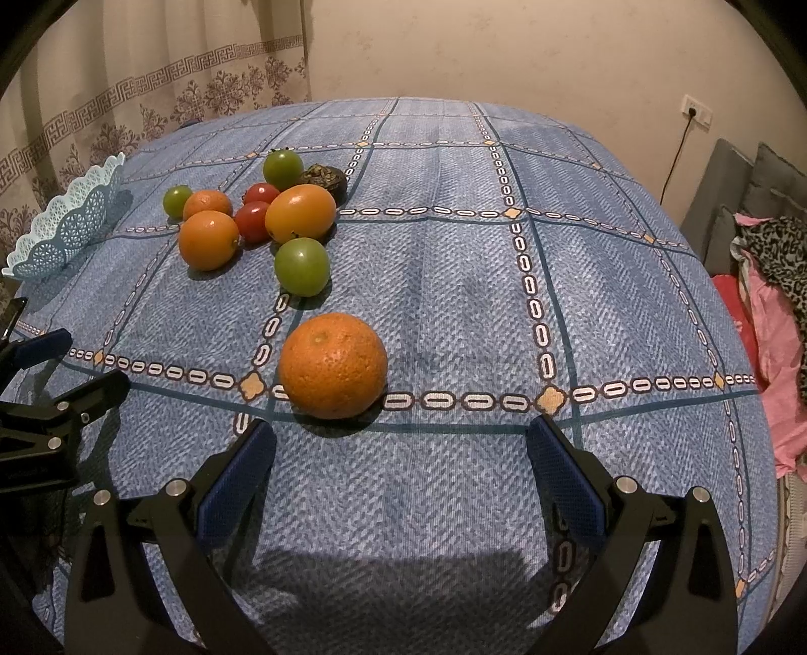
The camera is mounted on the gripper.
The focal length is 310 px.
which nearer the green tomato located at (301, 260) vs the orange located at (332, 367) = The orange
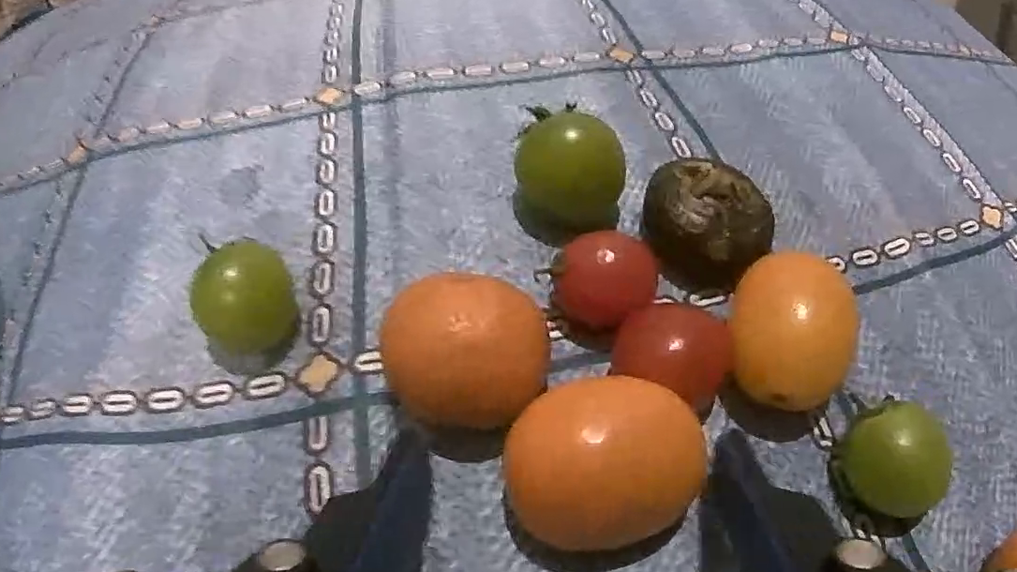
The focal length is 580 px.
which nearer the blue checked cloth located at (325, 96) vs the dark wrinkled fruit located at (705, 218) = The dark wrinkled fruit
